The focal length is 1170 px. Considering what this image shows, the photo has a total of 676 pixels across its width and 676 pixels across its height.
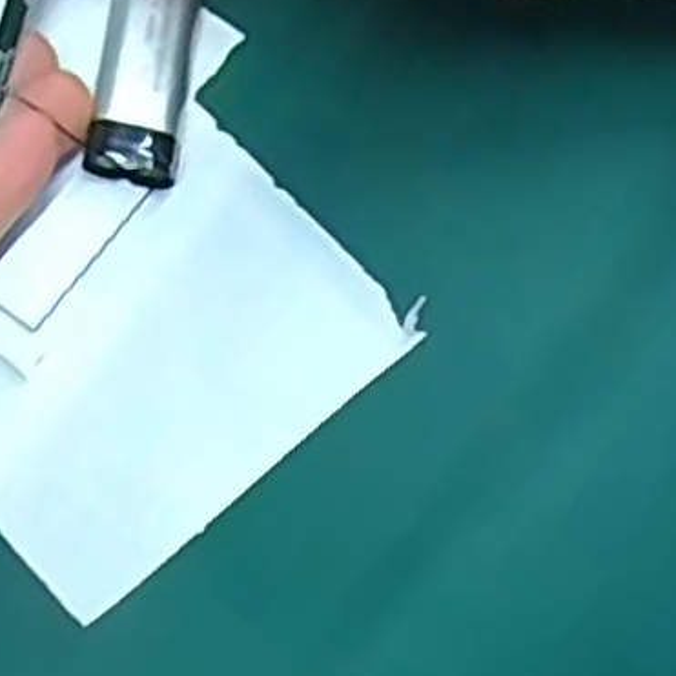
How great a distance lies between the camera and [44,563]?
195 mm

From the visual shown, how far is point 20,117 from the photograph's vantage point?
0.200 metres

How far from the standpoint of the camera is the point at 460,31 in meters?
0.236

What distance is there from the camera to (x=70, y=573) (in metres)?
0.195

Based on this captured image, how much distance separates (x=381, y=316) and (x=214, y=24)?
0.224 ft

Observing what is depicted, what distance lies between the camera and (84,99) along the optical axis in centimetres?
21.1

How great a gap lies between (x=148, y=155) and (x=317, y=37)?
0.046 m

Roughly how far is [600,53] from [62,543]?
139mm

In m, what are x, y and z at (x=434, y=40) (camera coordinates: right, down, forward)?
(0.018, -0.058, 0.237)

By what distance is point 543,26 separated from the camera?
0.235 meters

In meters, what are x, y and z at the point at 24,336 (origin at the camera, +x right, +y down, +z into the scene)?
(-0.057, -0.001, 0.209)

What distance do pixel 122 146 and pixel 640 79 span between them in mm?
103

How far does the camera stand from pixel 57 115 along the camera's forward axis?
205 mm

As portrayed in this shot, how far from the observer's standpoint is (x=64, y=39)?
232 millimetres

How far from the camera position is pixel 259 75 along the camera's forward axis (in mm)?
237

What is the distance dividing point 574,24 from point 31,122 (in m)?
0.106

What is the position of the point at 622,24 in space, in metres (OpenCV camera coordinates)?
(0.053, -0.059, 0.234)
